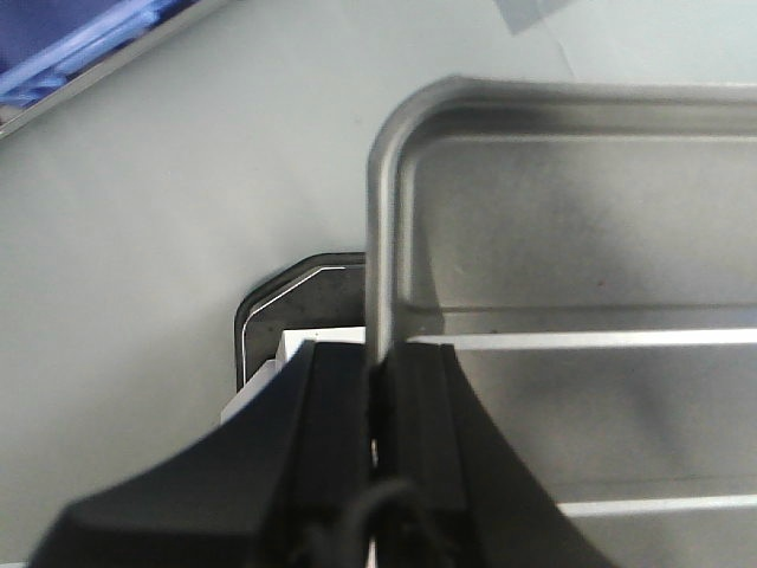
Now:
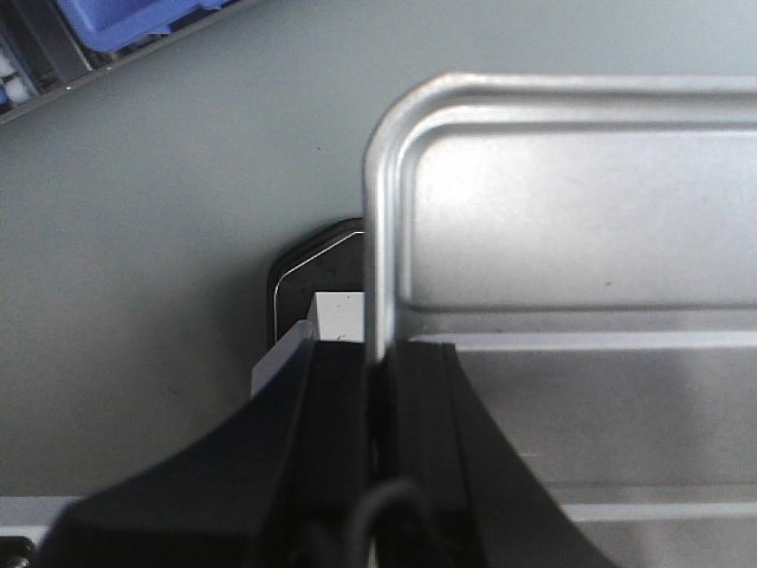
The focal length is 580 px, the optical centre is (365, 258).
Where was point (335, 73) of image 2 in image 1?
[288, 119]
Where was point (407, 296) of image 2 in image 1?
moved
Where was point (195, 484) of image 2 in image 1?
on the gripper
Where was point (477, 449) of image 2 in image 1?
on the gripper
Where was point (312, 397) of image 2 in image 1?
on the gripper
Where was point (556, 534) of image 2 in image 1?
on the gripper
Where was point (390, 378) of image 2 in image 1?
on the gripper
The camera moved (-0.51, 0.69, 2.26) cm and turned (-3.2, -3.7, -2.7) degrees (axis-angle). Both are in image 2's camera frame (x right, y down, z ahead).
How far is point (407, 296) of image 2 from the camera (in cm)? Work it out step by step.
Same point in image 1: it moved, so can't triangulate
Depth by eye ≈ 12.3 cm
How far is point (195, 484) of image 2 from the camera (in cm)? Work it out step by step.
Same point in image 1: it moves with the camera, so can't triangulate
Depth by eye ≈ 6.8 cm
